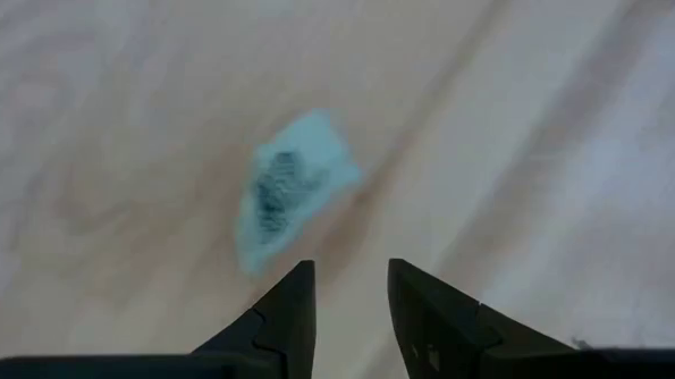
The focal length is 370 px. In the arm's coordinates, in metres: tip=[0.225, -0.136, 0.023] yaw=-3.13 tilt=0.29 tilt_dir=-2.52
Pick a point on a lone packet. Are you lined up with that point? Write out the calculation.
Lone packet: pixel (290, 196)
Where the gripper would land: (320, 240)
Error right in the image ≈ -0.012 m
Error up in the image ≈ 0.018 m
Image right, in the arm's axes = (cos(yaw), sin(yaw)) = (cos(-3.13), sin(-3.13)) = (-1.000, -0.012)
Image up, in the arm's axes = (-sin(yaw), cos(yaw)) = (0.012, -1.000)
Move = error right × image right + error up × image up = -0.012 × (-1.000, -0.012) + 0.018 × (0.012, -1.000) = (0.012, -0.018) m
Goal = tip + move = (0.225, -0.136) + (0.012, -0.018) = (0.237, -0.154) m
Length of the move = √(0.012² + (-0.018)²) = 0.022 m
Lined up (within 0.02 m)? 0.022 ≥ 0.02, so no
